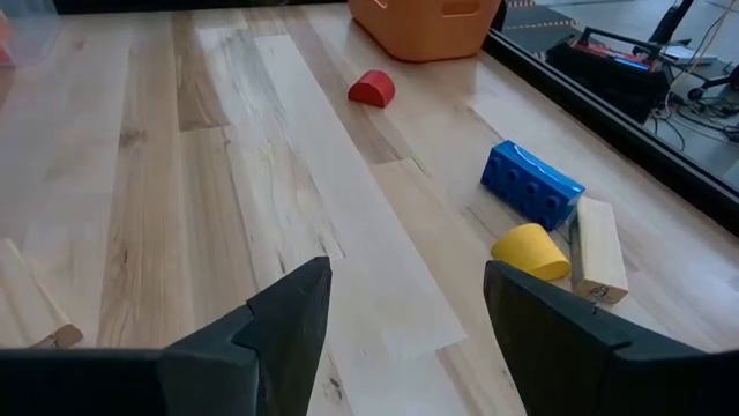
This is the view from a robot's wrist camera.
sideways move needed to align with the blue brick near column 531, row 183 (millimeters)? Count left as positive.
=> -93
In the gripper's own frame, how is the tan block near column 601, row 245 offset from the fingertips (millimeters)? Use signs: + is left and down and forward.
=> [-128, 45, 112]
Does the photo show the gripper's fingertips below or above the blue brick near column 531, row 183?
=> below
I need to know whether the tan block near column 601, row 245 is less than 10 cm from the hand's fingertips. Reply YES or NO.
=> NO
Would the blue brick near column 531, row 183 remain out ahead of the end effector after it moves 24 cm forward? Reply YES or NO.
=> NO
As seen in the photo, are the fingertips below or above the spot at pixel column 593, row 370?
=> above
